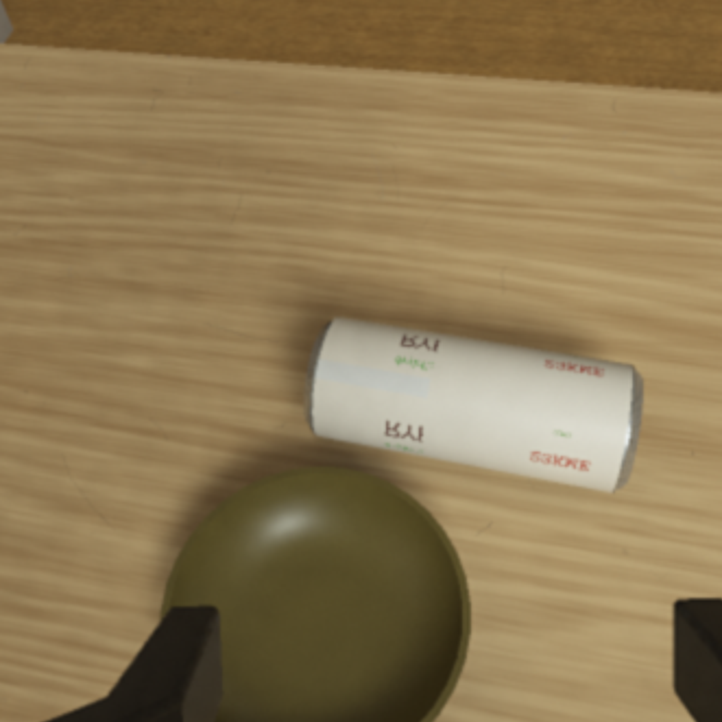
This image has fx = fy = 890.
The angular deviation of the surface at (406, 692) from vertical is 53 deg.
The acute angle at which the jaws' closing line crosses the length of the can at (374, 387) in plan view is 15 deg.
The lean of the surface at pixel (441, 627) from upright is 43 deg.
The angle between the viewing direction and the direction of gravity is 34 deg.
